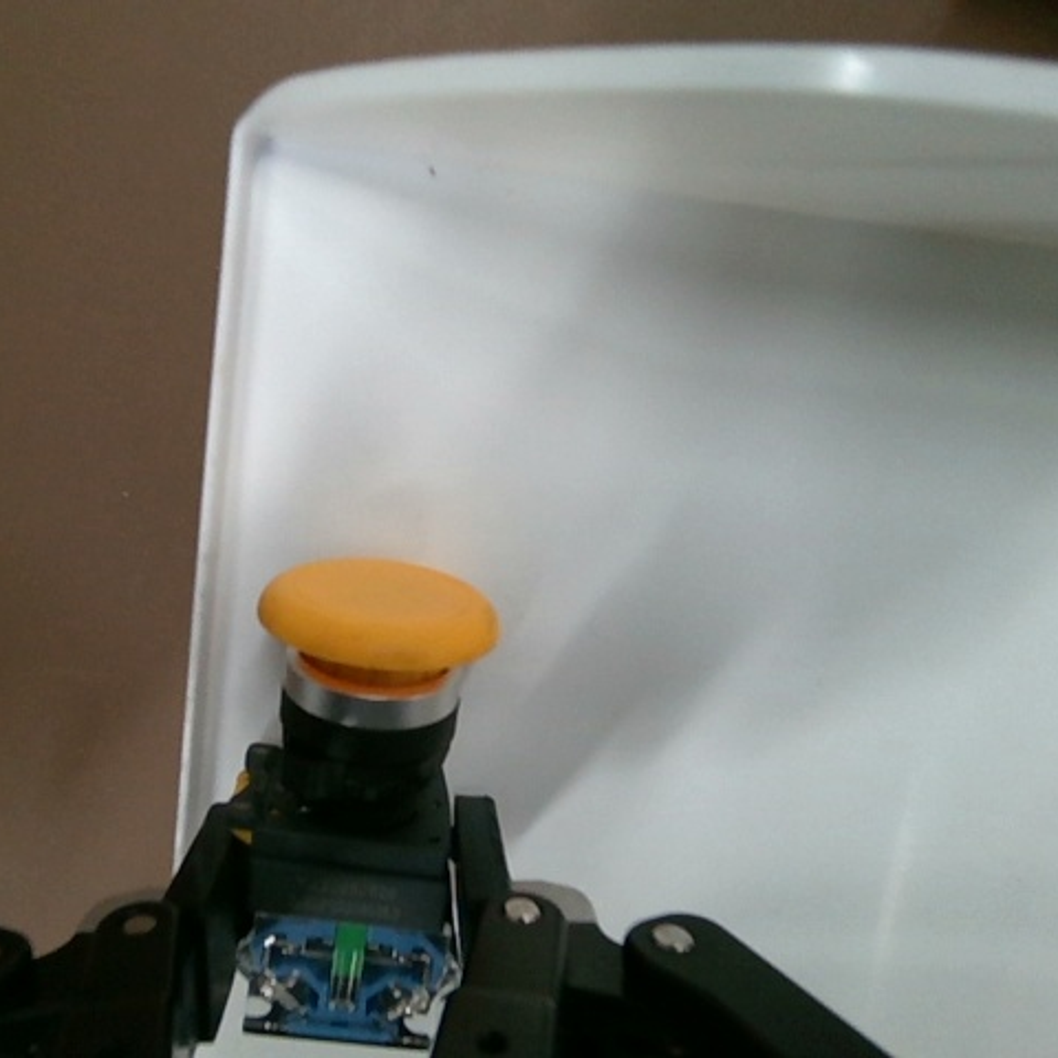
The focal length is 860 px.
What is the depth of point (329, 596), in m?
0.145
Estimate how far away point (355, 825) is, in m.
0.141
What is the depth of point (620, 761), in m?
0.184
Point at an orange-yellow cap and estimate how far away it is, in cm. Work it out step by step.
Position in the image: (380, 618)
Opposite edges: (263, 621), (497, 621)
Apparent size = 497 - 263 = 234 px
Physical size ≈ 3.9 cm
Distance = focal length × physical size / apparent size = 860 × 3.9 / 234 = 14.3 cm
